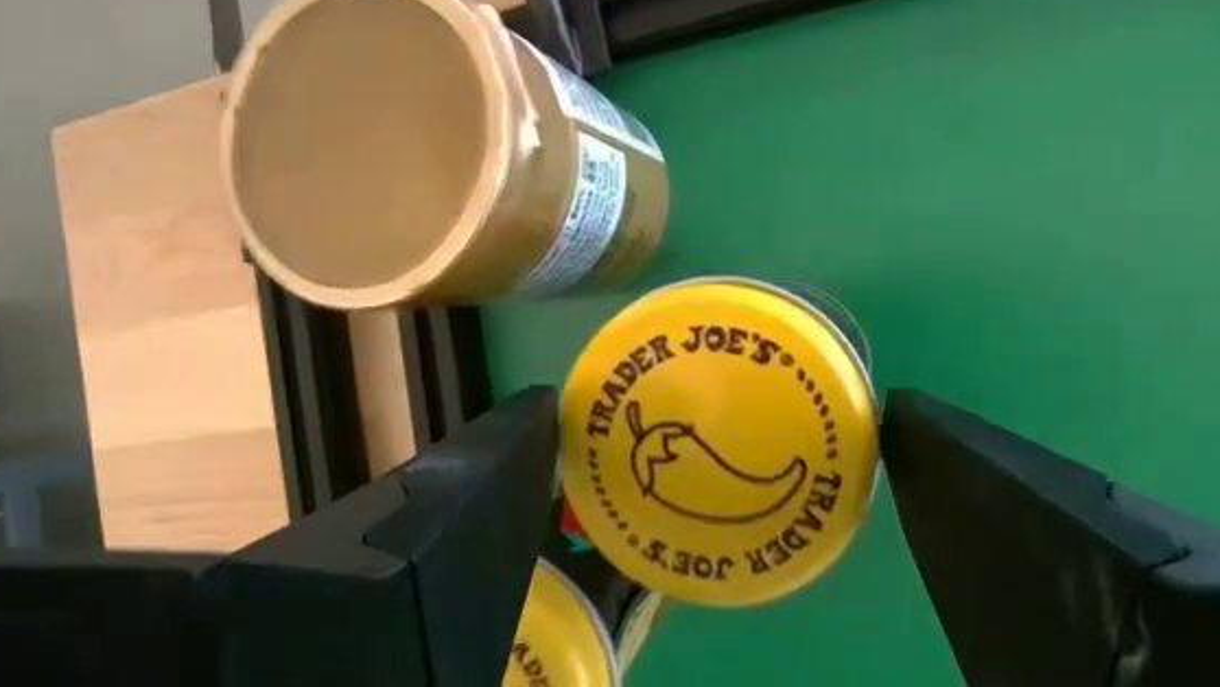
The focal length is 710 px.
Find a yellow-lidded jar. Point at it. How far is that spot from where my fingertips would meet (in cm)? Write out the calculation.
Where the fingertips would meet: pixel (706, 424), depth ≈ 11.0 cm
Yellow-lidded jar: pixel (722, 473), depth ≈ 9.9 cm
Forward = object depth − fingertip depth = 9.9 − 11.0 = -1.1 cm
Right of the fingertips ≈ 0.1 cm
Down from the fingertips ≈ 0.5 cm
Straight-line distance = √(forward² + right² + down²) = √((-1.1)² + 0.1² + 0.5²) = 1.2 cm
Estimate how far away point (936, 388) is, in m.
0.198
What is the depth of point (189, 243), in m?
0.265
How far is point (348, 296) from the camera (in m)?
0.118
